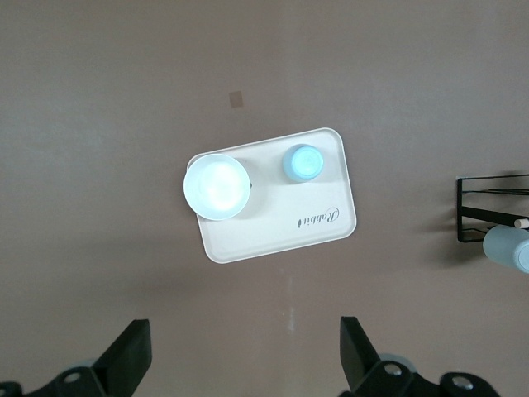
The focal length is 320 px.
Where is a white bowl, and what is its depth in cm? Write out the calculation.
Position in the image: (216, 186)
Endpoints: (183, 187), (250, 187)
Apparent span = 250 - 183 = 67 px
Real span ≈ 11.9 cm
Distance from the camera = focal length · real span / apparent span = 320 · 11.9 / 67 = 56.8 cm
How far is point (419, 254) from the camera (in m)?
0.651
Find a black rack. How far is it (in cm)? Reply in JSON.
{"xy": [486, 213], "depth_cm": 55.3}
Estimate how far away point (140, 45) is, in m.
0.600
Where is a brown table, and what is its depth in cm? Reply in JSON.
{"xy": [124, 99], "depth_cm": 60.9}
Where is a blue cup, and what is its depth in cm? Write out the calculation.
Position in the image: (302, 163)
Endpoints: (282, 163), (323, 163)
Apparent span = 323 - 282 = 41 px
Real span ≈ 7.5 cm
Distance from the camera = focal length · real span / apparent span = 320 · 7.5 / 41 = 58.5 cm
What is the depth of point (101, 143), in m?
0.617
